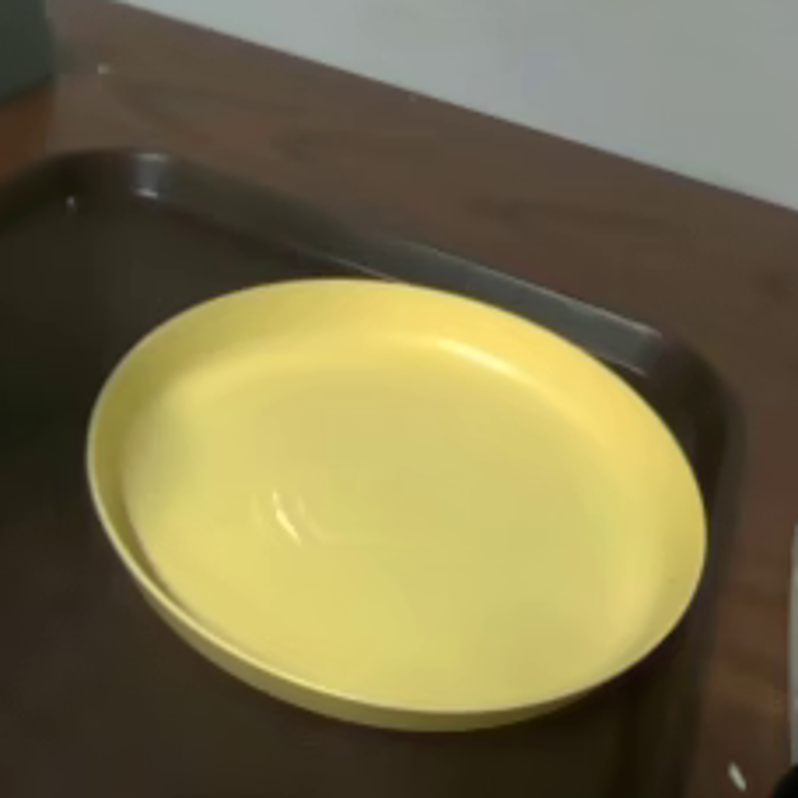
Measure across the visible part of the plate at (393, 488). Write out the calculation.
Physical size ≈ 18.0 cm
Edges: (93, 431), (694, 581)
Apparent size = sqrt((694 - 93)^2 + (581 - 431)^2) = 619 px
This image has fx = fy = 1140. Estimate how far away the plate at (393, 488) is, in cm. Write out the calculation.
Distance from the camera = focal length * physical size / apparent size = 1140 * 18.0 / 619 = 33.2 cm
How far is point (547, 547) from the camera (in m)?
0.342
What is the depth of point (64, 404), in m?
0.365
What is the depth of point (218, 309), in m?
0.388
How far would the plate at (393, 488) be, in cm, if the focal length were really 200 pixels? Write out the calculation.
Distance from the camera = focal length * physical size / apparent size = 200 * 18.0 / 619 = 5.8 cm
